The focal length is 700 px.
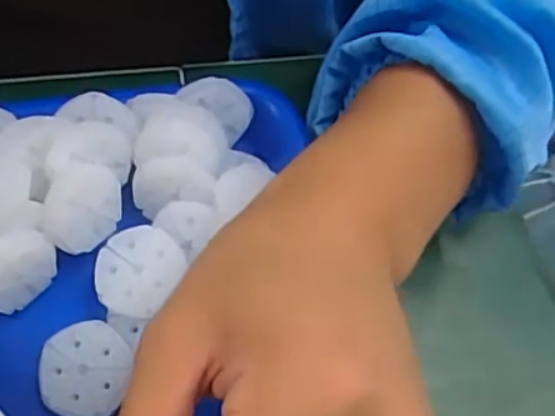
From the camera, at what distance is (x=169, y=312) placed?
8.44 inches

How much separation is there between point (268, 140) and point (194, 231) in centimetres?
6.3

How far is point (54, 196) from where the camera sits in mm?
275

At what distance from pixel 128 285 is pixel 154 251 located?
0.70 inches

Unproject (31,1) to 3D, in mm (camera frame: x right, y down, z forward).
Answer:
(-134, -113, 369)

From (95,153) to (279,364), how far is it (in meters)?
0.149

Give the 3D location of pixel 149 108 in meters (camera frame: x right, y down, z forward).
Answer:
(-0.057, -0.044, 0.305)

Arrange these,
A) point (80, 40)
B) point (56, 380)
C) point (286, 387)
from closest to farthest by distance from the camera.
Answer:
point (286, 387), point (56, 380), point (80, 40)

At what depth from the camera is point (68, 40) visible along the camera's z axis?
15.08 inches

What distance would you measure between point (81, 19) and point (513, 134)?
0.236 metres

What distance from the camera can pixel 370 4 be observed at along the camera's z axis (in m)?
0.295

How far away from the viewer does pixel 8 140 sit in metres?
0.282

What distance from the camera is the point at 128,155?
0.988 feet

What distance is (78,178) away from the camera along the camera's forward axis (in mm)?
282

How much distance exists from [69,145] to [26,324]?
7.7 cm

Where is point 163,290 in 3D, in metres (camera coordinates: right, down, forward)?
(-0.047, 0.033, 0.281)

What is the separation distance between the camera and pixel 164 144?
0.988ft

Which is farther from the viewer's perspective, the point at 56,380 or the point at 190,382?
the point at 56,380

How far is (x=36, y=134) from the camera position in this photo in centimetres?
28.3

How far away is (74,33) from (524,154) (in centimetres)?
24.3

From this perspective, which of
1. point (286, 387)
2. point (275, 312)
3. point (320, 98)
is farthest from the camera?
point (320, 98)

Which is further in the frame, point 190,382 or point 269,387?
point 190,382

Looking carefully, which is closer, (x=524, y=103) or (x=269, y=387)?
(x=269, y=387)
